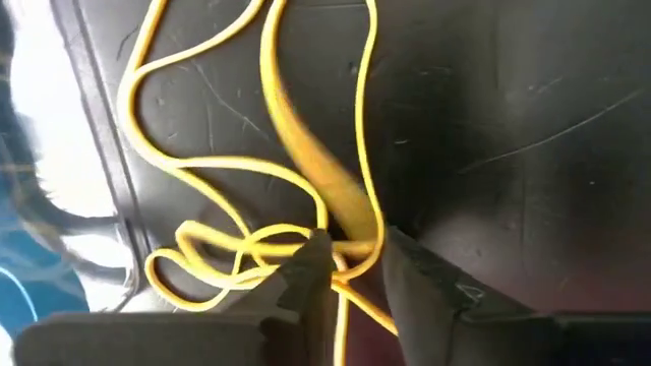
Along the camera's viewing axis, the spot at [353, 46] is 8.0 centimetres out.
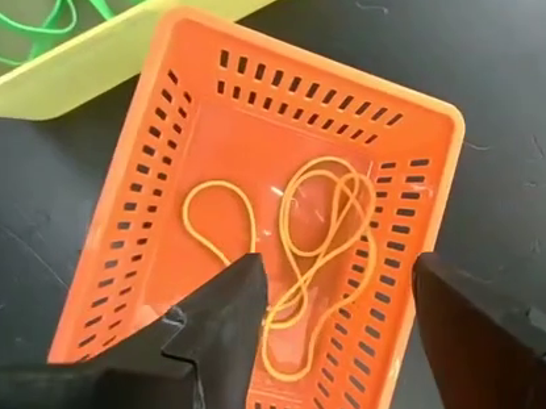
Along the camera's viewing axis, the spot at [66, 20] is 19.6 centimetres out.
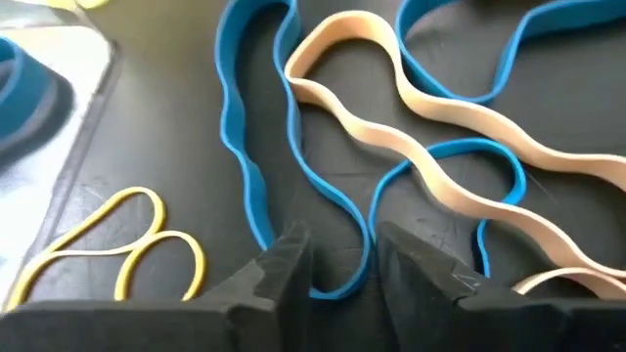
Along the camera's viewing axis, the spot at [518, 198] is 10.7 centimetres out.
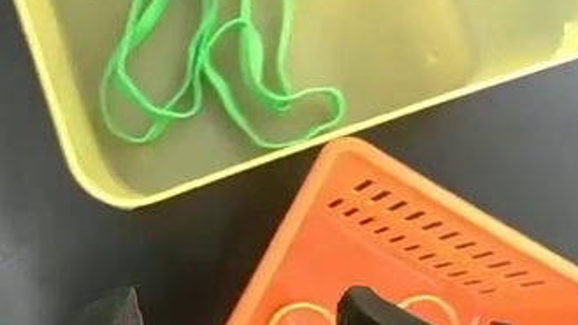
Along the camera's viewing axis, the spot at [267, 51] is 25.5 centimetres out.
